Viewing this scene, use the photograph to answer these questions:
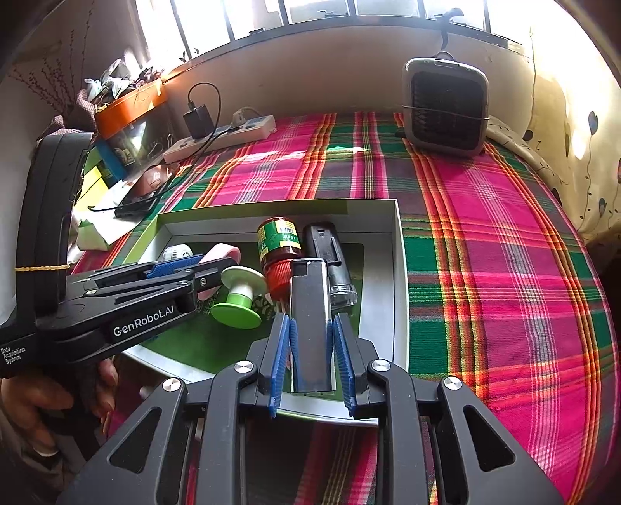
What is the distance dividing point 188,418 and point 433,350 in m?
0.133

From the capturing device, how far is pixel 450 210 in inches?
7.68

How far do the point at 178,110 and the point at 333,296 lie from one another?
27.03 inches

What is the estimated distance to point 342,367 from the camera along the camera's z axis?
0.274ft

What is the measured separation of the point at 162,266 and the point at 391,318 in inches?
6.54

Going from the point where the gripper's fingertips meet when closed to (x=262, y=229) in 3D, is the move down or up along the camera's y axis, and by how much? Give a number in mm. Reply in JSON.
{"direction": "up", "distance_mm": 59}

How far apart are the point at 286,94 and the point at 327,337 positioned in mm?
515

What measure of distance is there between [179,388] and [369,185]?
0.239 meters

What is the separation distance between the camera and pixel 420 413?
6.3 cm

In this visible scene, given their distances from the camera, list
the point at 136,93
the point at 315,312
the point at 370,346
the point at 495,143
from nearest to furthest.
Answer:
the point at 370,346 < the point at 315,312 < the point at 495,143 < the point at 136,93

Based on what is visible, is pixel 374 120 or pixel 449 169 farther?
pixel 374 120

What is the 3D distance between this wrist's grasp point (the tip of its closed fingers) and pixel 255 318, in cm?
3.6

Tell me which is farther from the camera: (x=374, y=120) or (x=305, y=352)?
(x=374, y=120)

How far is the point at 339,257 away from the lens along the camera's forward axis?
6.08 inches

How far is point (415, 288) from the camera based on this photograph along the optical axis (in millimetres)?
154

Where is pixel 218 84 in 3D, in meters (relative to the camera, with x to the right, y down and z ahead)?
(-0.219, -0.427, 0.432)

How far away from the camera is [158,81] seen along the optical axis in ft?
1.321

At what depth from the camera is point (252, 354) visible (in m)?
0.086

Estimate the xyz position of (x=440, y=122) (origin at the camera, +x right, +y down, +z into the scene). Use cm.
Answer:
(16.5, -17.3, 23.0)

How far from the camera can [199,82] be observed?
432mm

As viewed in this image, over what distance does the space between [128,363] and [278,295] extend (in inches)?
6.13

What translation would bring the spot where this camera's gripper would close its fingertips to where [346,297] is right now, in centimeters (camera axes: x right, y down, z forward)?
(2.1, -1.5, 1.0)

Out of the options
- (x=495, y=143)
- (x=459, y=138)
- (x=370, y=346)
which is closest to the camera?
(x=370, y=346)

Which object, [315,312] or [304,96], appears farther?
[304,96]

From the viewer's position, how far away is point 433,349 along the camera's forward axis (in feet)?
0.411

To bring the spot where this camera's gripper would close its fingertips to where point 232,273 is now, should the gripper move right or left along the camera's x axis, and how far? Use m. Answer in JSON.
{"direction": "left", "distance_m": 0.050}

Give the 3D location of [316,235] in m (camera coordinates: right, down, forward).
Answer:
(0.006, -0.018, 0.170)
